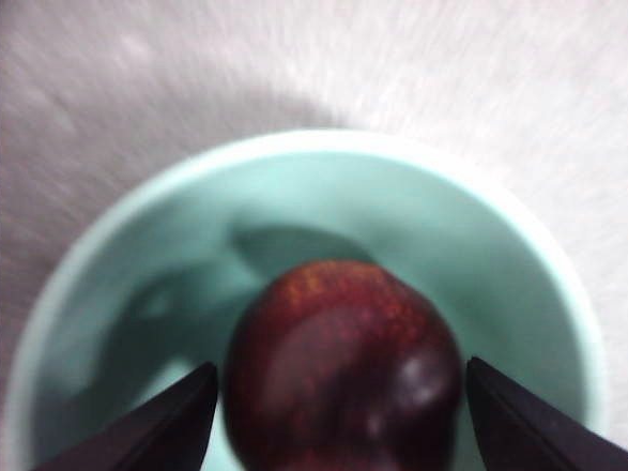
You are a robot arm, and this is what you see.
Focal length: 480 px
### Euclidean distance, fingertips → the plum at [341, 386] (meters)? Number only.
0.027

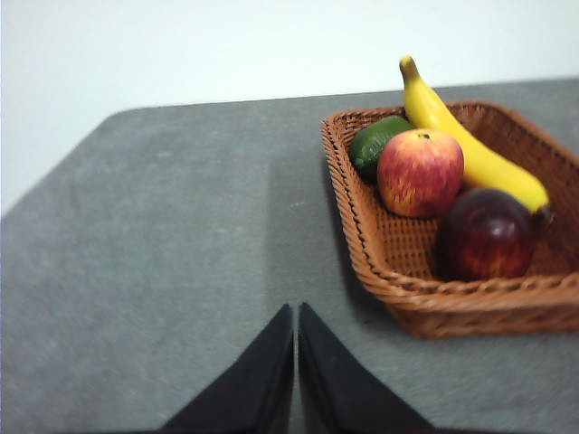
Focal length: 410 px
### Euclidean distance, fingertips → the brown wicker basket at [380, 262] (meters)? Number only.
0.118

